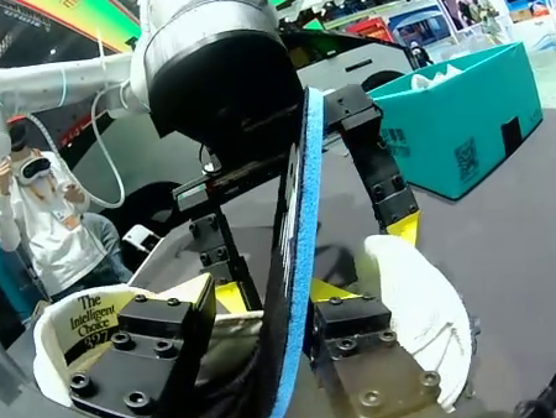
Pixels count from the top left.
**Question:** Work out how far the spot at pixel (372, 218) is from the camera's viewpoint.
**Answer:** Approx. 0.35m.

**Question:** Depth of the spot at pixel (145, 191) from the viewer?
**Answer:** Approx. 2.42m.

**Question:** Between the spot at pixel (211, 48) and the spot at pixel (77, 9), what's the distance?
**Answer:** Approx. 6.58m.

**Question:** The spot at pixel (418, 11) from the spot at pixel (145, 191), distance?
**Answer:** Approx. 7.82m.

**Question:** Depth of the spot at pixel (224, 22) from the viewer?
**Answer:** Approx. 0.08m.

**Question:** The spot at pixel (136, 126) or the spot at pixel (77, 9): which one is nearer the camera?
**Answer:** The spot at pixel (136, 126).

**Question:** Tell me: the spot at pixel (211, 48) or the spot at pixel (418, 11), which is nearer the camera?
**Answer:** The spot at pixel (211, 48).

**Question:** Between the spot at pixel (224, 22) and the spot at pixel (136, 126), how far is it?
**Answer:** Approx. 2.71m.

